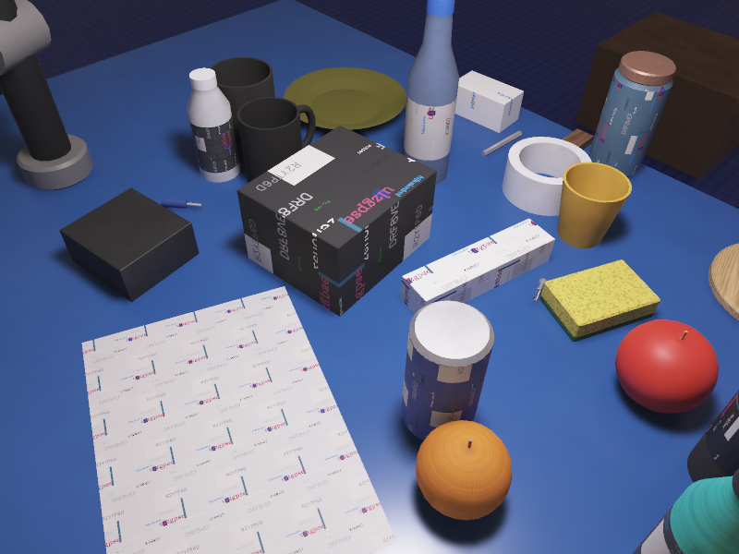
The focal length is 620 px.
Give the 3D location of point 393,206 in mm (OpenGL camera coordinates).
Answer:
(24, 71, -623)

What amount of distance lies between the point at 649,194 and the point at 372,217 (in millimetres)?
410

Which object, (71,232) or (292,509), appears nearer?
(292,509)

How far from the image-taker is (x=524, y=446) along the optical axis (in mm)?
544

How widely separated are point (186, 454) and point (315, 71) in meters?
0.65

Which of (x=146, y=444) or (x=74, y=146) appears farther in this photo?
(x=74, y=146)

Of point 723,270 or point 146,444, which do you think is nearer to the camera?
point 146,444

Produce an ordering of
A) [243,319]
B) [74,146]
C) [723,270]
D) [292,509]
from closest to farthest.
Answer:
[292,509] < [243,319] < [723,270] < [74,146]

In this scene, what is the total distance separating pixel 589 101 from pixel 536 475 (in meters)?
1.83

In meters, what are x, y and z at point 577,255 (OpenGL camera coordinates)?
(0.241, 0.025, -0.718)

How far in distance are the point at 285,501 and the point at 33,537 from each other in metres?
0.20

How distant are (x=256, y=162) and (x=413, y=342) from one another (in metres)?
0.38

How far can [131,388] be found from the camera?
0.58 m

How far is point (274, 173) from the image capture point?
656mm

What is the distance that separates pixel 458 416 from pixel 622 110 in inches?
18.37

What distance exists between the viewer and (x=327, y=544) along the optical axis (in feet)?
1.58

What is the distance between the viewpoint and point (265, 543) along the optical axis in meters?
0.48

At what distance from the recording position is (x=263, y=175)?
0.65 meters

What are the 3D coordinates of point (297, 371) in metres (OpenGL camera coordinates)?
(-0.069, -0.091, -0.596)

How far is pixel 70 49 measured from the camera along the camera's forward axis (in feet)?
8.19

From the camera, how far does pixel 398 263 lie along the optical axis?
2.293 feet

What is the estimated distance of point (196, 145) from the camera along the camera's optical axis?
0.77 m

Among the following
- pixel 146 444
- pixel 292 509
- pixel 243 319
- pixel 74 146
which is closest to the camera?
pixel 292 509
